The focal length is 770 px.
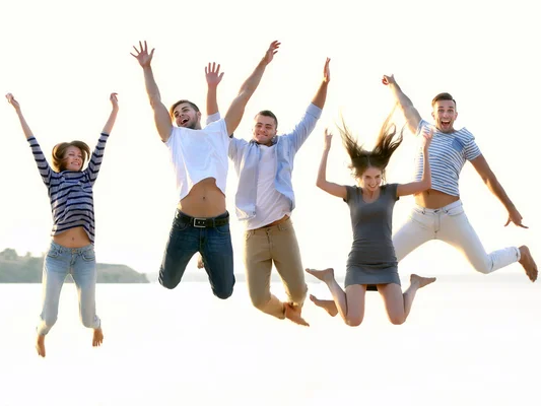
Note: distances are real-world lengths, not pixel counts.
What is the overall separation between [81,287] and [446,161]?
4377mm

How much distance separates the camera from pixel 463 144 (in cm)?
911

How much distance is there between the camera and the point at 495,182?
9287mm

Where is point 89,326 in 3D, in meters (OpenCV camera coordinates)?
(-2.02, 1.38, 8.59)

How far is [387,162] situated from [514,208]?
2015mm

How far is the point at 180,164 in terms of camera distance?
27.2 feet

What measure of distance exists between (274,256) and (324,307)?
79 centimetres

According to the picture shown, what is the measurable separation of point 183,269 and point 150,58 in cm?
235

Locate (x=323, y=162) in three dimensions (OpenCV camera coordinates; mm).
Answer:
(559, -425, 8142)

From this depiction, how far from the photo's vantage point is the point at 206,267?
8514 mm

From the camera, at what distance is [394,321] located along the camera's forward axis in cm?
819

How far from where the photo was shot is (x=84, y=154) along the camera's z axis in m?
8.47

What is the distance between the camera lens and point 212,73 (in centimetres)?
855

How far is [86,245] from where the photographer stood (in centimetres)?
825

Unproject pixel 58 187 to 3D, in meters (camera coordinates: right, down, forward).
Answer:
(-2.28, -0.17, 8.25)

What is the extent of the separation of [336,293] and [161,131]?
2.58m

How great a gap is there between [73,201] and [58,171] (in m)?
0.47

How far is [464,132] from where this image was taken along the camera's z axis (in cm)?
917
